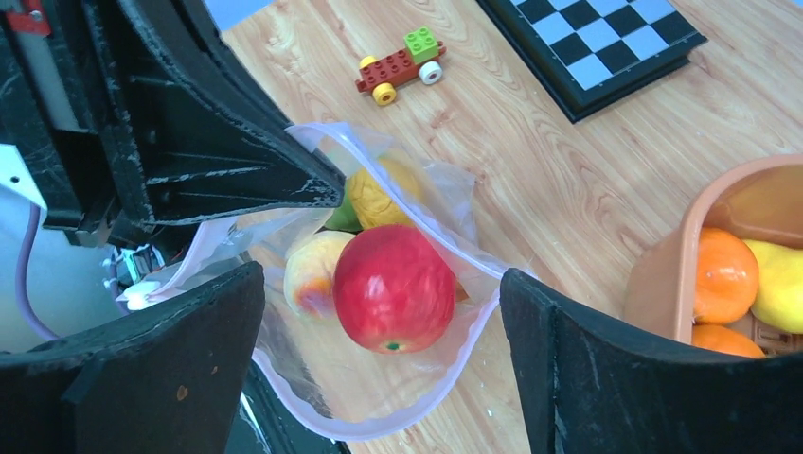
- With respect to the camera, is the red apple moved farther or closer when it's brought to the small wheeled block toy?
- Farther.
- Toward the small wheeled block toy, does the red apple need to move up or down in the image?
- Up.
